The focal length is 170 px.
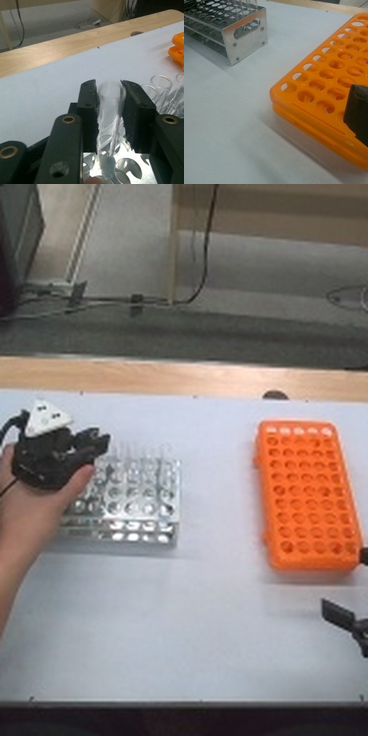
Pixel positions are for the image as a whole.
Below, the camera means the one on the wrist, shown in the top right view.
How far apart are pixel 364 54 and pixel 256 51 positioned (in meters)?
0.189

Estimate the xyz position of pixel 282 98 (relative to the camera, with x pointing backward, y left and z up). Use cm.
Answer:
(-18.6, -0.6, -0.7)

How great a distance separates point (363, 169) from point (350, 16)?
0.355m

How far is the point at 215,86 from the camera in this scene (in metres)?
0.272

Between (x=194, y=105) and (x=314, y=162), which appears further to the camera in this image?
(x=194, y=105)

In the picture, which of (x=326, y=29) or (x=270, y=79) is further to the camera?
(x=326, y=29)

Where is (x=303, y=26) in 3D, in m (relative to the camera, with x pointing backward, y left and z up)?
(-0.398, -0.063, 0.151)

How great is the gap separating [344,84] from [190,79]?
250mm

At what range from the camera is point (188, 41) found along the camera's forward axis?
38.6cm

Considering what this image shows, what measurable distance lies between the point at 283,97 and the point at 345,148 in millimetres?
74

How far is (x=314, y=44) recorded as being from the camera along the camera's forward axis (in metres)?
0.342

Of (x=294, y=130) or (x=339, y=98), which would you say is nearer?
(x=339, y=98)

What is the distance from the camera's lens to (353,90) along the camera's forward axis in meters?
0.086

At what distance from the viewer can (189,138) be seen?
0.675 ft

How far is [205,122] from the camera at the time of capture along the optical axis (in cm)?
22.3

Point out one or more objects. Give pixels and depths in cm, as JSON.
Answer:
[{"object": "shiny metal rack", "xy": [234, 28], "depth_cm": 27.4}]

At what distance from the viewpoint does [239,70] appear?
0.301 m

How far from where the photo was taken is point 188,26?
34.5cm
